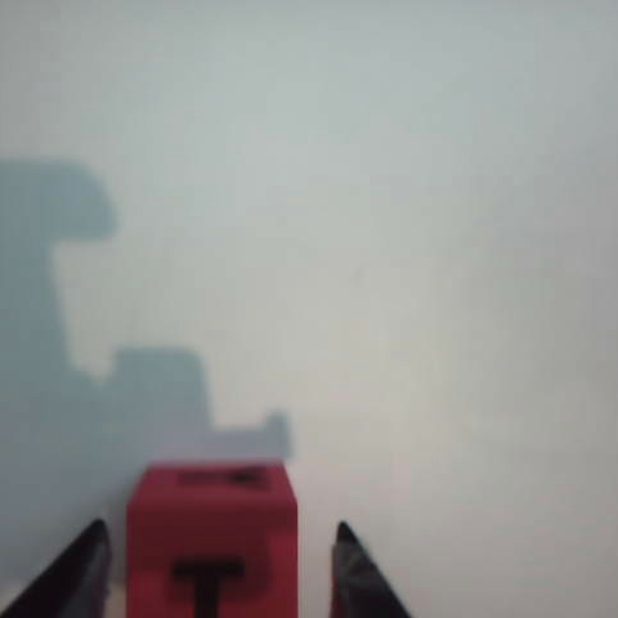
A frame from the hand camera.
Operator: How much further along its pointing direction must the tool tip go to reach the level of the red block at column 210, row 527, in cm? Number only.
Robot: 5.4
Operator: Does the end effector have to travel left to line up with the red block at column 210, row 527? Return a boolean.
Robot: True
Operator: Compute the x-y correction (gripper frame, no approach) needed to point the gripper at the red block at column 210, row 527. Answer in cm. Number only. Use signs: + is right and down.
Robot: (-1.1, 5.9)
